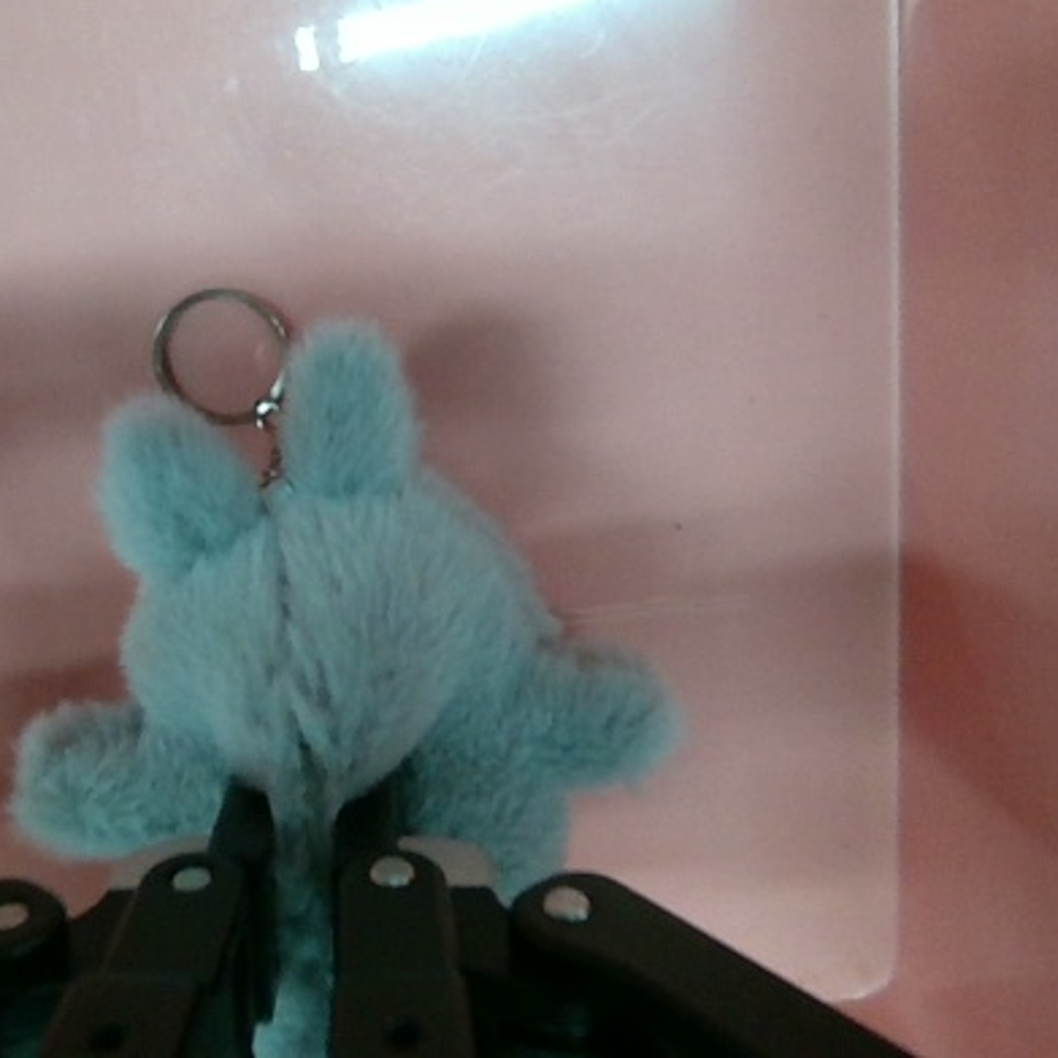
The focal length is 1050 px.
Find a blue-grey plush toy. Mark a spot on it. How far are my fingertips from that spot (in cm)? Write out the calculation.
Where the fingertips would meet: at (316, 794), depth ≈ 16.4 cm
Blue-grey plush toy: at (339, 626), depth ≈ 14.2 cm
Ahead = object depth - fingertip depth = 14.2 - 16.4 = -2.2 cm
Right of the fingertips ≈ 0.5 cm
Down from the fingertips ≈ -3.1 cm
Straight-line distance = √(ahead² + right² + down²) = √((-2.2)² + 0.5² + (-3.1)²) = 3.8 cm
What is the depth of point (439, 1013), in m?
0.09
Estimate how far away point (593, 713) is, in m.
0.15
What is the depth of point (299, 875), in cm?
13.0
